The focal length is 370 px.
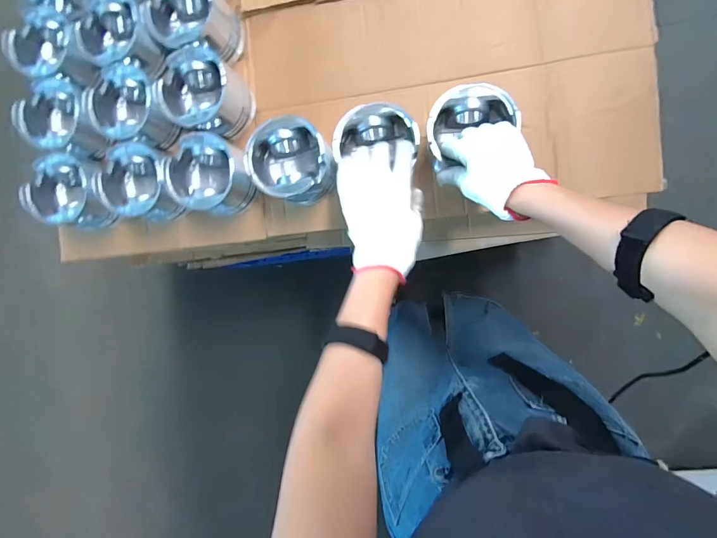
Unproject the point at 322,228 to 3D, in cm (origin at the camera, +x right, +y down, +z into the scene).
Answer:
(-6.0, -6.7, 60.8)

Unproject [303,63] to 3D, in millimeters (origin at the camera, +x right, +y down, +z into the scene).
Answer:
(-89, -336, 603)

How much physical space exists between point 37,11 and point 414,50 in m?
0.600

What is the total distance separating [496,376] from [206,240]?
51.9 centimetres

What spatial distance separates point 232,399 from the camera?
192.8 cm

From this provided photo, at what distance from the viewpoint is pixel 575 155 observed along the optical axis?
1.804 ft

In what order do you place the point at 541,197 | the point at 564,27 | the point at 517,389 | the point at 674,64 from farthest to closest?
the point at 674,64 > the point at 564,27 > the point at 517,389 > the point at 541,197

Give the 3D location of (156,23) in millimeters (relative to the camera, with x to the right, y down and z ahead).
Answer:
(-312, -378, 568)

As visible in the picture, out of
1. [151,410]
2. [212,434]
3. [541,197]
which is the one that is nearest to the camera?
[541,197]

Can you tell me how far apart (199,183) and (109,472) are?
1.999 metres

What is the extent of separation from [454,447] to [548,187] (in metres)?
0.277

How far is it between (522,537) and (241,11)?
0.744 meters

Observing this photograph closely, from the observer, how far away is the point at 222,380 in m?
1.866

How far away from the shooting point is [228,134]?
606 millimetres

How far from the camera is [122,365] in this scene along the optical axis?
1695 millimetres

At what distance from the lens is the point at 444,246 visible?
2.284ft

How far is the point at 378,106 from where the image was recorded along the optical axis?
0.487 m

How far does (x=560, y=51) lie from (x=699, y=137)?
3.978ft

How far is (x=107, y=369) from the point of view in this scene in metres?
1.812

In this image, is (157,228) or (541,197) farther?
(157,228)

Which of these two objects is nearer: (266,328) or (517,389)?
(517,389)

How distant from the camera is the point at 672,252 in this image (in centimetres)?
27.8
